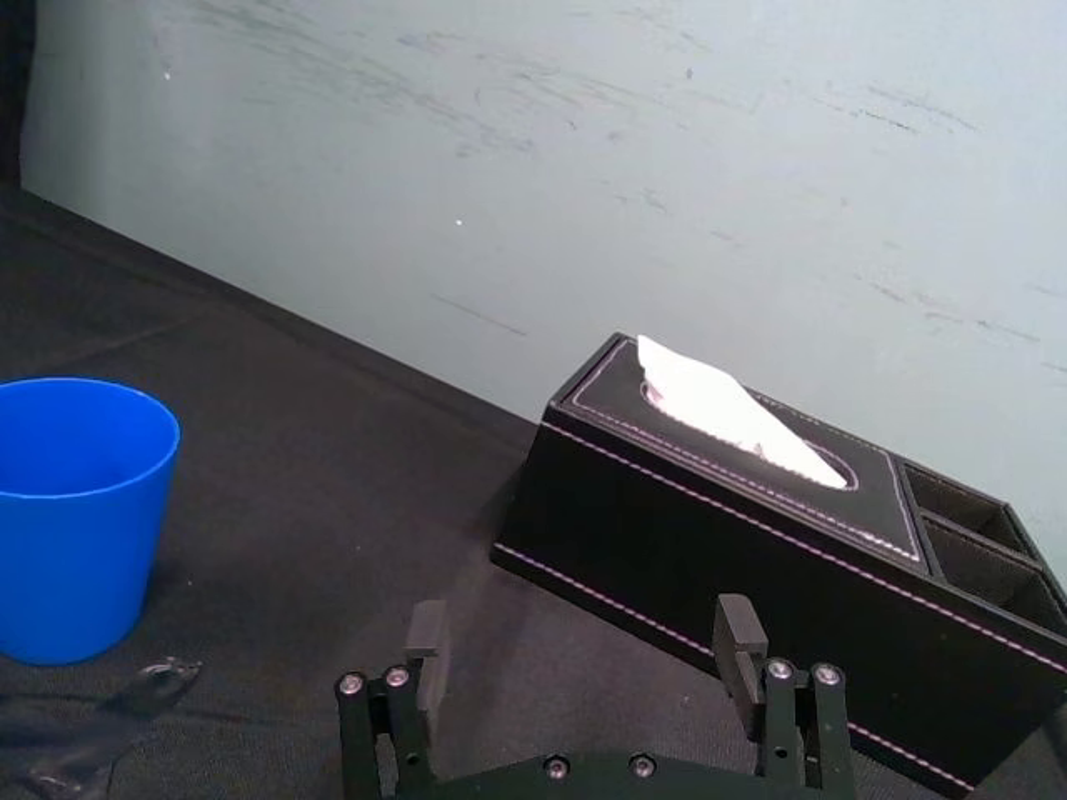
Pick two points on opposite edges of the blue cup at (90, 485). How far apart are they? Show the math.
Real size ~ 9.5 cm
Edge pixels: (90, 380), (90, 655)
Size in pixels = 655 - 380 = 275 px
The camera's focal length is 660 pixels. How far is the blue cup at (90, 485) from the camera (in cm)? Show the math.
Distance from the camera = focal length * real size / size in pixels = 660 * 9.5 / 275 = 22.8 cm
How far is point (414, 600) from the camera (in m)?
0.29
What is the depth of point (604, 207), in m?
0.65
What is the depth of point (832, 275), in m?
0.60
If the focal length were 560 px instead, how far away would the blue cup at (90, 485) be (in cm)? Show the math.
Distance from the camera = focal length * real size / size in pixels = 560 * 9.5 / 275 = 19.3 cm
